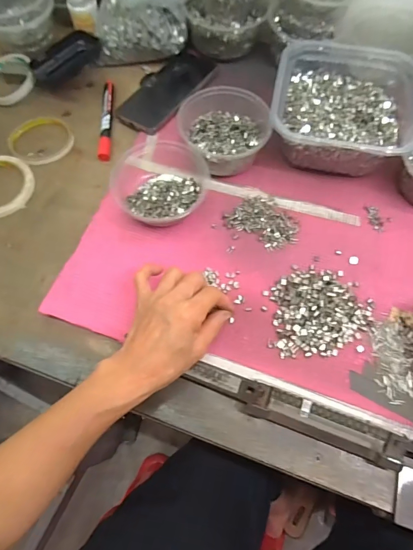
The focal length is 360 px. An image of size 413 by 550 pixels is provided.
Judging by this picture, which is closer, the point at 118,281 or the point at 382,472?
the point at 382,472

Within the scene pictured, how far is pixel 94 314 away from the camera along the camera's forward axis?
40.3 cm

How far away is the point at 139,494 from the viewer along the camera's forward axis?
0.515m

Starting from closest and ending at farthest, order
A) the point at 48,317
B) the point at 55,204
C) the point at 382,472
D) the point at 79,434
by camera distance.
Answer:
the point at 79,434 → the point at 382,472 → the point at 48,317 → the point at 55,204

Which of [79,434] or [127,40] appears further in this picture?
[127,40]

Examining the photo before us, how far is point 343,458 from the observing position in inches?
13.90

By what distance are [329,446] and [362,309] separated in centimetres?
14.6

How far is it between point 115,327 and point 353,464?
0.277 metres

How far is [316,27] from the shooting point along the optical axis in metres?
0.499

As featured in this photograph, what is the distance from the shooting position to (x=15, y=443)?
0.313 m

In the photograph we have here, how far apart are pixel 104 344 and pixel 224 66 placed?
461 mm

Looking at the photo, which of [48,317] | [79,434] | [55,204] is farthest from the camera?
[55,204]

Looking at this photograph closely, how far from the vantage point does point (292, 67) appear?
0.473 metres

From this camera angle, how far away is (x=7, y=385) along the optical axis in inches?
34.53

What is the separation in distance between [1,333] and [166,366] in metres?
0.210

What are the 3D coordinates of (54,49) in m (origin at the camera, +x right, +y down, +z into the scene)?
(-0.231, -0.342, 0.552)

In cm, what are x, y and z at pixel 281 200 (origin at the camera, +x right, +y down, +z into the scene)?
(9.6, -9.5, 46.3)

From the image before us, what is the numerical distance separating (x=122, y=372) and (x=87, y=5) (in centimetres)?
55.8

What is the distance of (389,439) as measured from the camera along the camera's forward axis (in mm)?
339

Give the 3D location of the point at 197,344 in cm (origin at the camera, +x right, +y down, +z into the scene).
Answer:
(-0.9, 6.7, 34.7)

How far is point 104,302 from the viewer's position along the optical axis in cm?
41.0

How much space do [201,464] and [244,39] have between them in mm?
621

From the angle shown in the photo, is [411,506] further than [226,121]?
No
